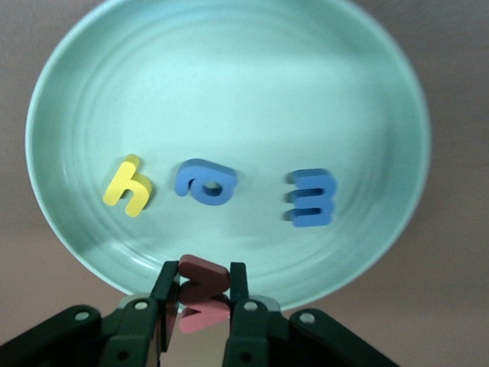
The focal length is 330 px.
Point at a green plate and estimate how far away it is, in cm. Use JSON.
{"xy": [104, 60], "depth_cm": 15.6}
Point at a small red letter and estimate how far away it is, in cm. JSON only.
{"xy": [201, 291], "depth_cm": 14.5}
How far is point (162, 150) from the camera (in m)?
0.18
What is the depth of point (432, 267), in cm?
23.2
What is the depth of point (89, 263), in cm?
19.5
